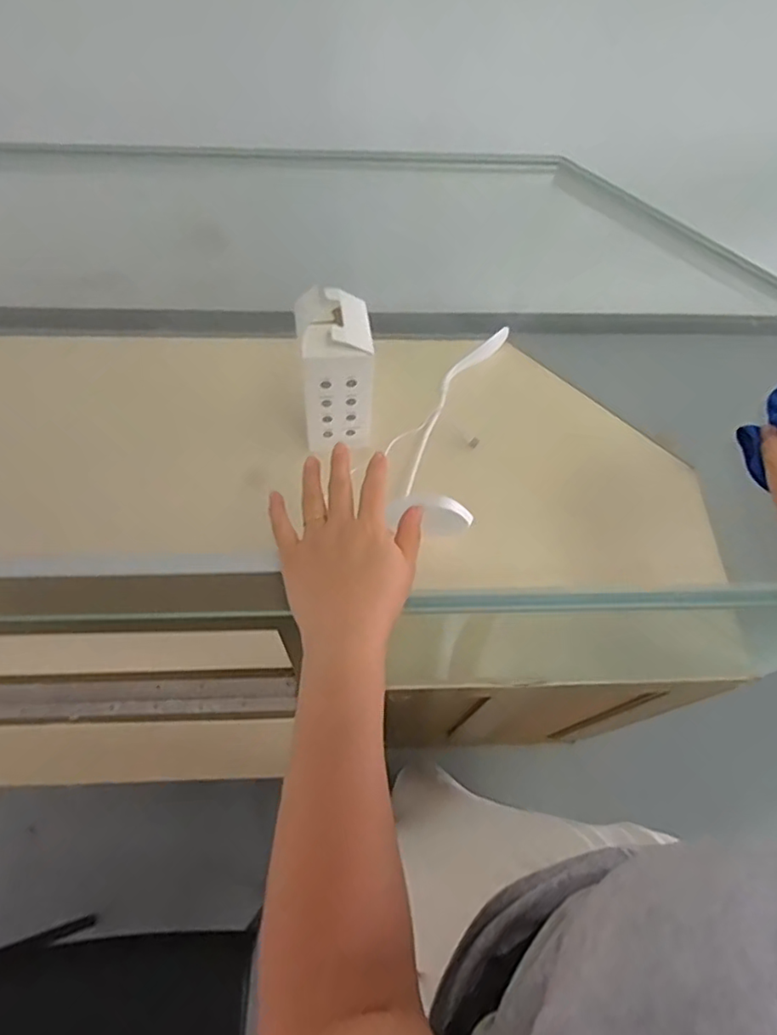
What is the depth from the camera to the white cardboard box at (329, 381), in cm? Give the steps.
Opposite edges: (332, 287), (349, 447)
True span across the line of sight: about 20.7 cm
Span in pixels = sqrt((349 - 332)^2 + (447 - 287)^2) = 161 px
Focal length: about 610 px
Distance = focal length * true span / span in pixels = 610 * 20.7 / 161 = 78.4 cm
